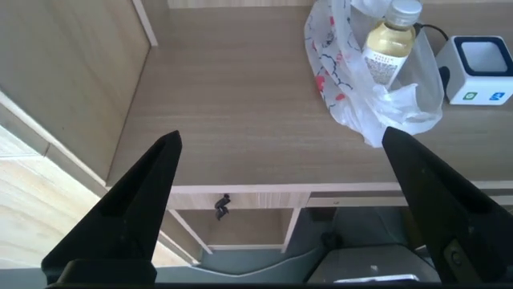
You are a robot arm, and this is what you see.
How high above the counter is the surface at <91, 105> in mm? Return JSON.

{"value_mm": 83}

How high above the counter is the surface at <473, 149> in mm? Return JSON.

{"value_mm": 0}

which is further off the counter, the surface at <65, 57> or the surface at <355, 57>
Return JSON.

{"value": "surface at <65, 57>"}

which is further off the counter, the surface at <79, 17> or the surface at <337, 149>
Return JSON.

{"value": "surface at <79, 17>"}

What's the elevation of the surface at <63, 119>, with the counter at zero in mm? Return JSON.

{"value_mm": 113}

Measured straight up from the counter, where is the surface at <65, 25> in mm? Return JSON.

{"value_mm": 168}

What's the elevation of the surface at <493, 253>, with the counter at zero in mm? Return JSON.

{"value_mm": 279}

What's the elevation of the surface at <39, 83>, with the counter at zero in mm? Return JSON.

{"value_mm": 159}

